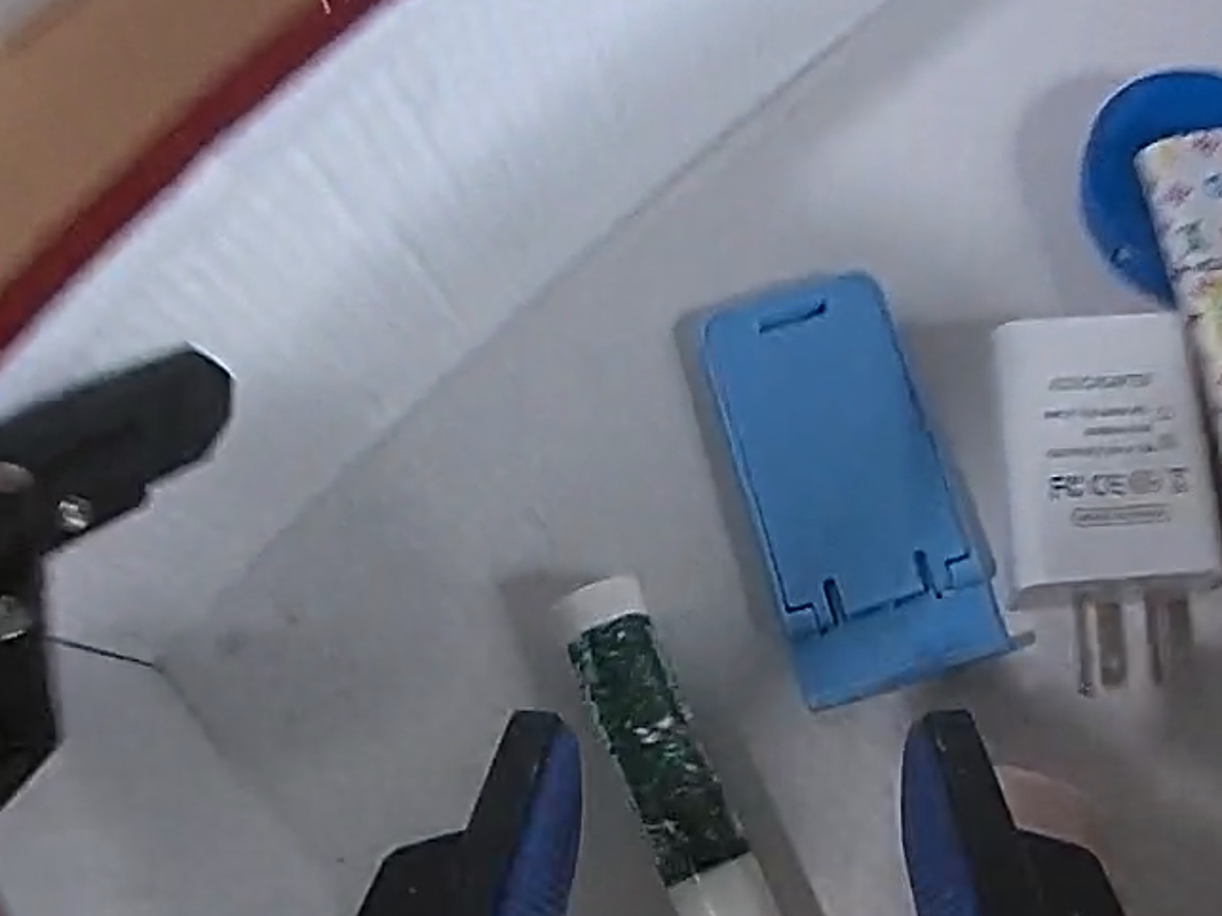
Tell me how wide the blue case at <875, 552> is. 3.7 cm.
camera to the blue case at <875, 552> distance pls 20.5 cm.
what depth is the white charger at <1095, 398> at 19.1 cm.
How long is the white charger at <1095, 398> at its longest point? 6.2 cm.
